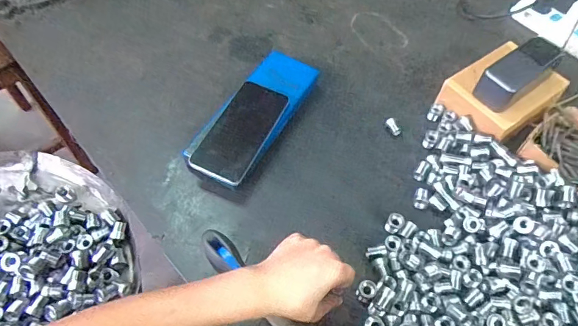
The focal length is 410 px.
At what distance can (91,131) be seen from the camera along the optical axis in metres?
0.602

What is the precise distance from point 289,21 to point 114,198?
1.464 ft

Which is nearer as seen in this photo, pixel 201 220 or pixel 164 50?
pixel 201 220

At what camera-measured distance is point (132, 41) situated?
0.709 meters

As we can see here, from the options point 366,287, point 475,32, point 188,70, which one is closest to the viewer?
point 366,287

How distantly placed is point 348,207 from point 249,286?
0.213 metres

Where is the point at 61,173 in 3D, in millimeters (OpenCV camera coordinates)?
(-332, 16, 600)

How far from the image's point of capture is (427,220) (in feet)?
1.798

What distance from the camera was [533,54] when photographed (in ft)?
1.973

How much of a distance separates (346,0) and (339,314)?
0.612 metres

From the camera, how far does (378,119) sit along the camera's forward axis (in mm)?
660

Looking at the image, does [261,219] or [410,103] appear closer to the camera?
[261,219]

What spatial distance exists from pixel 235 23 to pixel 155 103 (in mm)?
233

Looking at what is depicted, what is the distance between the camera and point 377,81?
27.83 inches

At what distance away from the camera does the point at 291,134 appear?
611 mm

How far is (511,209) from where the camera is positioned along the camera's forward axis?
53.0 cm

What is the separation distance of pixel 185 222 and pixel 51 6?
50.9cm

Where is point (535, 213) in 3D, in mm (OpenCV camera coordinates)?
(318, 66, 532)

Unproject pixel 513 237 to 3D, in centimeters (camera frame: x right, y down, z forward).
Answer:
(28.5, 9.5, 52.3)

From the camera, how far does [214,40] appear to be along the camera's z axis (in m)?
0.724

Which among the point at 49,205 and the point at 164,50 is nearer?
the point at 49,205

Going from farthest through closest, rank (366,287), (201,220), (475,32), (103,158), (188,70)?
(475,32), (188,70), (103,158), (201,220), (366,287)

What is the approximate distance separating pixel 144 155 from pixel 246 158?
0.152 meters
